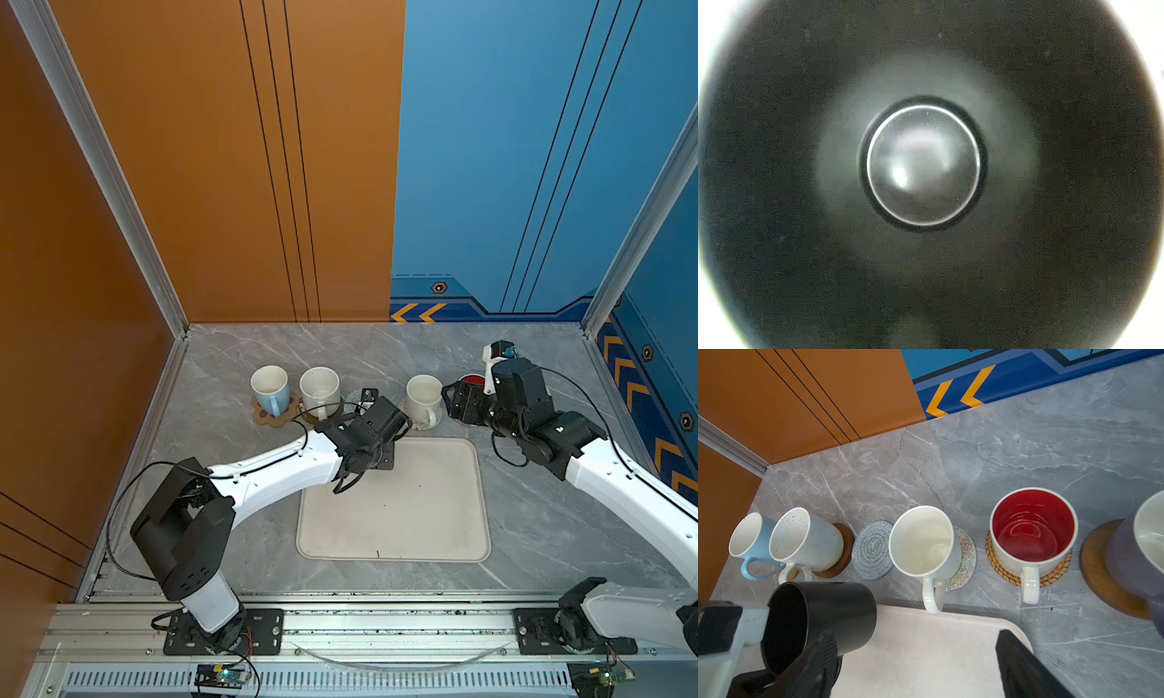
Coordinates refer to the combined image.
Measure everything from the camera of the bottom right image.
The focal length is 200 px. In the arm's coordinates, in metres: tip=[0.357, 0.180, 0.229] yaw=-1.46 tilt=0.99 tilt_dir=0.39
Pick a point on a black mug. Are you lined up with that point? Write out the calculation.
Black mug: pixel (830, 612)
Where the gripper would land if it went straight down: (978, 635)
Error right in the image ≈ -0.132 m
Error up in the image ≈ 0.021 m
Image right, in the arm's axes = (cos(yaw), sin(yaw)) = (cos(-1.46), sin(-1.46)) = (0.111, -0.994)
Image up, in the arm's axes = (-sin(yaw), cos(yaw)) = (0.994, 0.111)
Move = error right * image right + error up * image up = -0.132 * (0.111, -0.994) + 0.021 * (0.994, 0.111) = (0.006, 0.134) m
Target = tip + move = (0.357, 0.180) + (0.006, 0.134) = (0.363, 0.314) m
Distance to move = sqrt(0.006^2 + 0.134^2) = 0.134 m
Lined up (within 0.02 m)? 0.134 >= 0.02, so no
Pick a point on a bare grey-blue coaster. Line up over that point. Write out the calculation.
Bare grey-blue coaster: pixel (872, 550)
Where the gripper would land if it went straight down: (978, 635)
Error right in the image ≈ -0.180 m
Error up in the image ≈ 0.136 m
Image right, in the arm's axes = (cos(yaw), sin(yaw)) = (cos(-1.46), sin(-1.46)) = (0.111, -0.994)
Image up, in the arm's axes = (-sin(yaw), cos(yaw)) = (0.994, 0.111)
Move = error right * image right + error up * image up = -0.180 * (0.111, -0.994) + 0.136 * (0.994, 0.111) = (0.115, 0.194) m
Target = tip + move = (0.357, 0.180) + (0.115, 0.194) = (0.472, 0.374) m
Distance to move = sqrt(0.115^2 + 0.194^2) = 0.226 m
Lined up already (within 0.02 m)? 0.226 >= 0.02, so no
